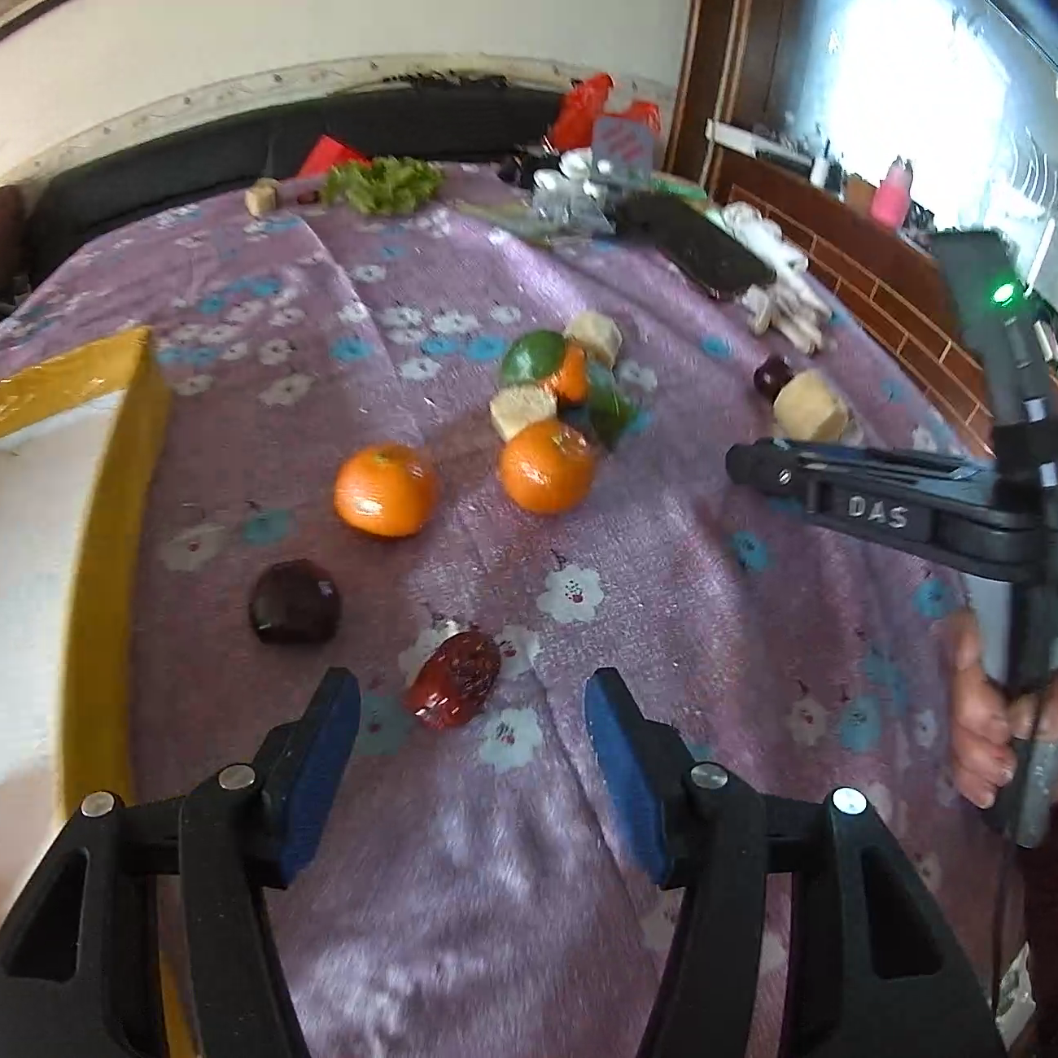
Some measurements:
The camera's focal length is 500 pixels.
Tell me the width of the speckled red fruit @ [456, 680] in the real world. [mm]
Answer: 21 mm.
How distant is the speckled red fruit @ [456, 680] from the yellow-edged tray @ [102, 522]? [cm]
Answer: 13 cm.
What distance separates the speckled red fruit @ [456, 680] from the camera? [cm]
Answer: 14 cm.
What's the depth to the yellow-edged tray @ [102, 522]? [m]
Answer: 0.14 m.
